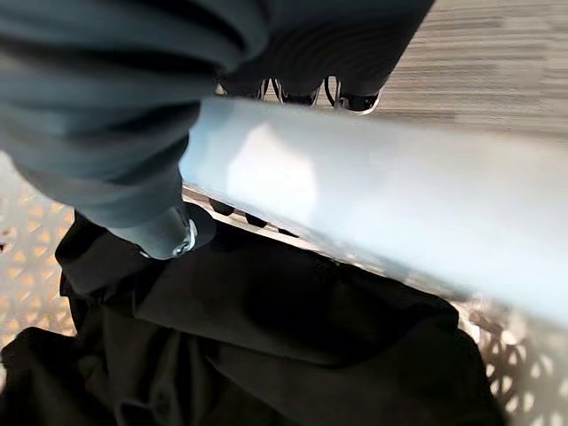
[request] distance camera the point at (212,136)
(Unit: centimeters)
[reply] About 7.5 centimeters.
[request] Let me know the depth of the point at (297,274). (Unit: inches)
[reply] About 5.9 inches.
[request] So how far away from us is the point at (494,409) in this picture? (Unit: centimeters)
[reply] About 11.4 centimeters.
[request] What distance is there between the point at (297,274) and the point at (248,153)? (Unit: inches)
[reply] About 3.7 inches.
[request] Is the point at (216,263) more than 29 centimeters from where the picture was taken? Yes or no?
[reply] No.
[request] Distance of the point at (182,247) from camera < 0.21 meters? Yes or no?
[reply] Yes.
